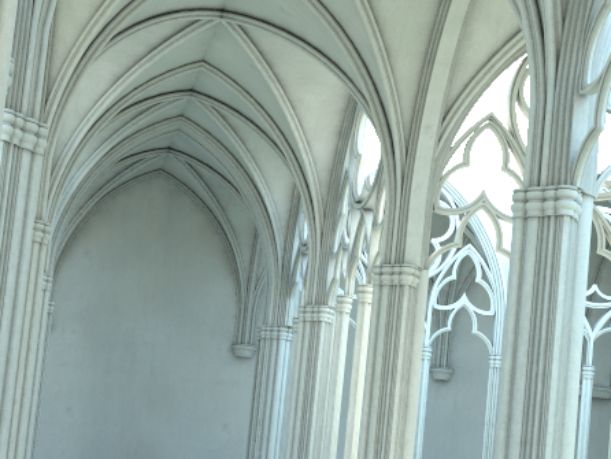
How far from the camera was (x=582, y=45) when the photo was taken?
410 inches

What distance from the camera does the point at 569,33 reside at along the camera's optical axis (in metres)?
10.6

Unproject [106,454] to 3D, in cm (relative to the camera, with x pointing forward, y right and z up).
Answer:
(2617, -437, -492)

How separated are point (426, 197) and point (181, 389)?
1308cm

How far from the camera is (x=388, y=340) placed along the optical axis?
576 inches

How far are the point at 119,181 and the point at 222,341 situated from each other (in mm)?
4275

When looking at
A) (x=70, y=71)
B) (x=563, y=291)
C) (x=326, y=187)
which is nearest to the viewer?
(x=563, y=291)

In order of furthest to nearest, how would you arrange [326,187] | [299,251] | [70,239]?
[70,239] → [299,251] → [326,187]

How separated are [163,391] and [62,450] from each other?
2.58 metres

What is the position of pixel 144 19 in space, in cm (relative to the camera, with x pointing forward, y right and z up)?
(1610, -212, 274)

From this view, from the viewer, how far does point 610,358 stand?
28.6m

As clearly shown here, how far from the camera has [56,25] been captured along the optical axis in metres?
14.1

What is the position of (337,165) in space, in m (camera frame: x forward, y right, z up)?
(19.26, 0.49, 1.00)

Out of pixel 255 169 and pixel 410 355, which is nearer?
pixel 410 355

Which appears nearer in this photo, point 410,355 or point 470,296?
point 410,355

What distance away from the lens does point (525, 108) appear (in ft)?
51.4

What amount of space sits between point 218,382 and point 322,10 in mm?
13301

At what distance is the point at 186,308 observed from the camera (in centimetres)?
2706

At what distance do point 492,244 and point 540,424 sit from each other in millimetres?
14410

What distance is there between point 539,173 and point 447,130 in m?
4.61

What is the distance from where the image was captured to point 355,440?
53.0 ft

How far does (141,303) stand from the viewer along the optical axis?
1059 inches

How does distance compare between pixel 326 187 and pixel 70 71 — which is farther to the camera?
pixel 326 187
